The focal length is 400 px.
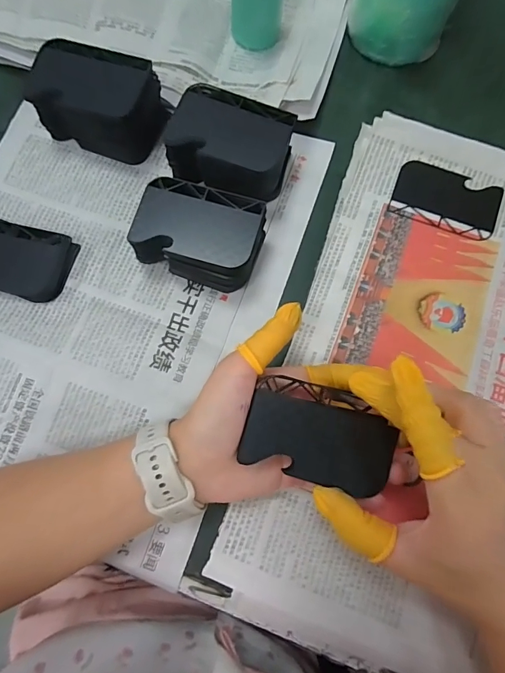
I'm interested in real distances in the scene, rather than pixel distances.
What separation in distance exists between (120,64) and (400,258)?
251 millimetres

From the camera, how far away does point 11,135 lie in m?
0.34

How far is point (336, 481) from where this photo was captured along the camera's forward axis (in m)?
0.23

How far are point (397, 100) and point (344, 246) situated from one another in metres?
0.15

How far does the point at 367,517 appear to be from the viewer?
213mm

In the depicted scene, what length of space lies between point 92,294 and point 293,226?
0.17 m

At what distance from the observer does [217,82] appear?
0.34 m

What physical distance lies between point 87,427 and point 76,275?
0.393 ft

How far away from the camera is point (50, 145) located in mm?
342

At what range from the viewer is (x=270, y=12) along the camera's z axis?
0.34m

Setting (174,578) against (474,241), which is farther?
(474,241)

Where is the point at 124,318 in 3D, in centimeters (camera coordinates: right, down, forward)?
(-9.9, -1.4, 30.8)

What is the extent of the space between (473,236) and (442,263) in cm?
3.8

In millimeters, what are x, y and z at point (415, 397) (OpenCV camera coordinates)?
(76, 29, 187)

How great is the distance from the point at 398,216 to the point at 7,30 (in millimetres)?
358

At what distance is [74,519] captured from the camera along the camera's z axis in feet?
0.75

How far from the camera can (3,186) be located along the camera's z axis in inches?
12.98

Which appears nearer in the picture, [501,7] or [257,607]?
[257,607]

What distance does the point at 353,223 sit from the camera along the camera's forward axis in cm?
31.5

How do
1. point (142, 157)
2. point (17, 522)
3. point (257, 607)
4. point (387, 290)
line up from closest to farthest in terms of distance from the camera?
point (17, 522) < point (257, 607) < point (387, 290) < point (142, 157)

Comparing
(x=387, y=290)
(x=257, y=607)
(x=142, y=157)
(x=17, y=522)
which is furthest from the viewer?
(x=142, y=157)

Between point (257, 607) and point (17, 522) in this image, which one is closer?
point (17, 522)

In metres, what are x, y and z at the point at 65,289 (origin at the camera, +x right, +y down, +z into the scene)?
(-0.146, -0.037, 0.314)
